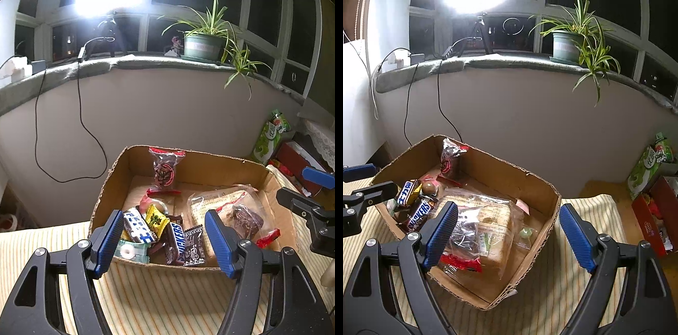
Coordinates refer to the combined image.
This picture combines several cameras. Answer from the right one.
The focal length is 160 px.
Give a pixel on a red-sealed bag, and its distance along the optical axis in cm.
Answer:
[451, 155], 24.0 cm

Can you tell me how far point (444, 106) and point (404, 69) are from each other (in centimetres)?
21.5

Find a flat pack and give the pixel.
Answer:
[496, 218]

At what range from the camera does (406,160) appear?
0.240 meters

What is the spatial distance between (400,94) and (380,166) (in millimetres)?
428

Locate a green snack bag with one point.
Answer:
(648, 165)

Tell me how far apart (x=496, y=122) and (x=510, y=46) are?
2.753 ft

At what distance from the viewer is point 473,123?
50.0cm

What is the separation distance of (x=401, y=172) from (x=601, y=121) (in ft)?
1.845

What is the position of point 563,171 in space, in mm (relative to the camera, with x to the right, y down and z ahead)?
(210, 14, 605)

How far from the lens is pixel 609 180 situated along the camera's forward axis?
619 mm

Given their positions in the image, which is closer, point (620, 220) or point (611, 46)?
point (620, 220)

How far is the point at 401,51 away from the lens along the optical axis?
34.8 cm

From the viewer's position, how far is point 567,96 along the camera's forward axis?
1.352 feet

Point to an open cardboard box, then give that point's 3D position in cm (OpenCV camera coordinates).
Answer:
(539, 180), at (3.8, 1.7, 20.6)

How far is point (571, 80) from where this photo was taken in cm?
37.9

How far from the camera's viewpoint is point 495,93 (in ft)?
1.409

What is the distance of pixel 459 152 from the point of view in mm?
244

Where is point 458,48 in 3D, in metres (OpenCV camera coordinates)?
(-0.182, -0.418, 0.422)

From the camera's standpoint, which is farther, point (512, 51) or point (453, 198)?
point (512, 51)
